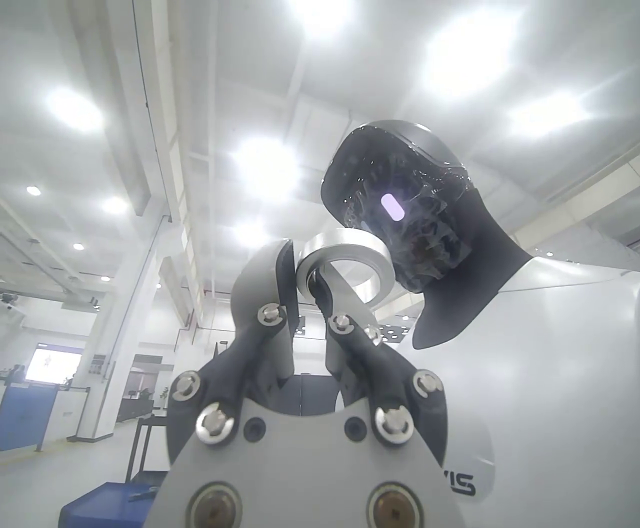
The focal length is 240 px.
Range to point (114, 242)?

228.5in

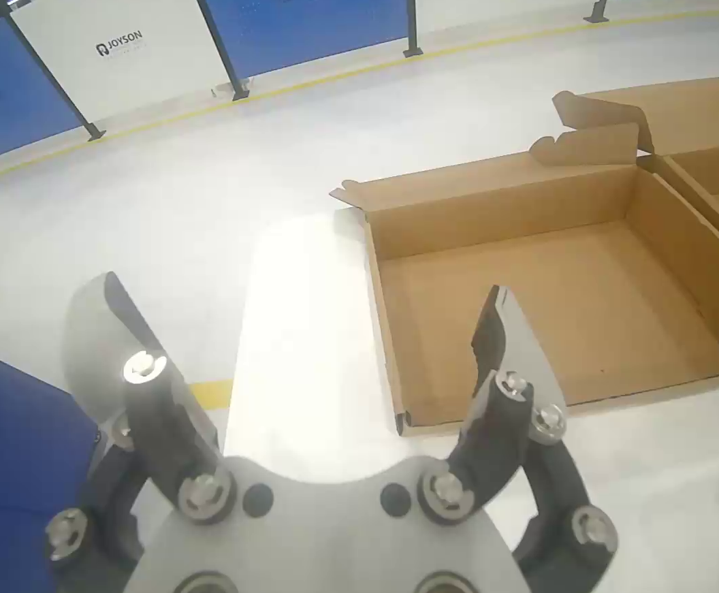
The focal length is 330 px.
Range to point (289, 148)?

79.5in

